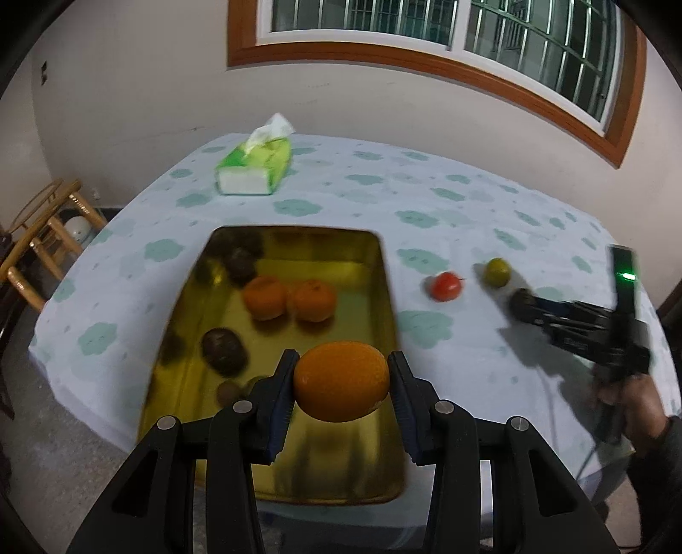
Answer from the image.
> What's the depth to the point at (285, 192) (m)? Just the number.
0.392
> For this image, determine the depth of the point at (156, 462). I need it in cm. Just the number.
4.4
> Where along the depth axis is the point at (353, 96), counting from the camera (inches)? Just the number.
26.1
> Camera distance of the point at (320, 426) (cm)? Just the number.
18.1
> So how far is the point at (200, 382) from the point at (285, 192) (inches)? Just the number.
12.2
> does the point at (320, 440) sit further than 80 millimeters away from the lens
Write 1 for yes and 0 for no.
1
